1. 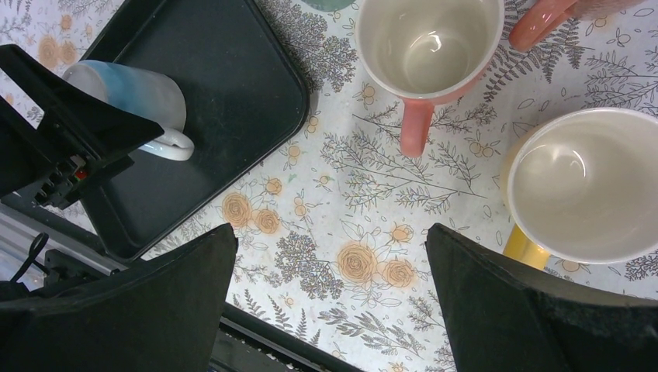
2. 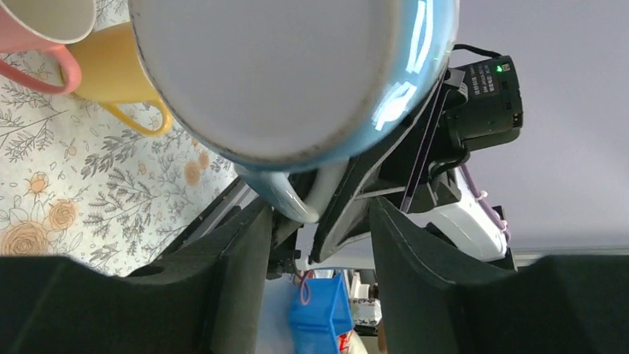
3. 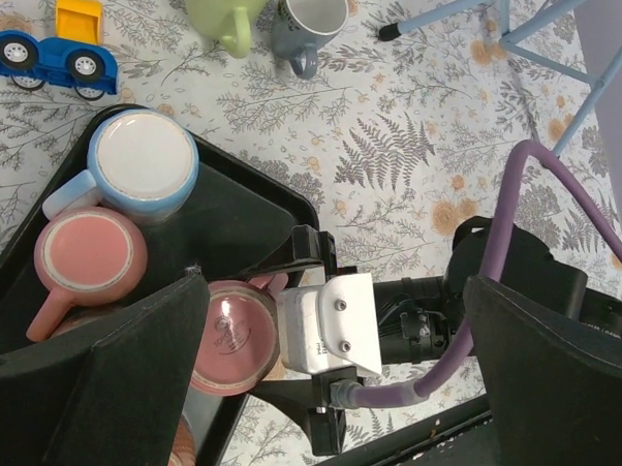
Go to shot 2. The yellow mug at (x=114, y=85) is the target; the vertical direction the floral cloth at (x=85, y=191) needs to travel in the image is up.
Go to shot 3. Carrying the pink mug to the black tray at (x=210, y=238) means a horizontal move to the right in the frame.
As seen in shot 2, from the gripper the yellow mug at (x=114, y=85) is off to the left.
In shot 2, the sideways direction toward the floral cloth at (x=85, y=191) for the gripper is left.
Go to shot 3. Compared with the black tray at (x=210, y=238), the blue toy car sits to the left in the photo.
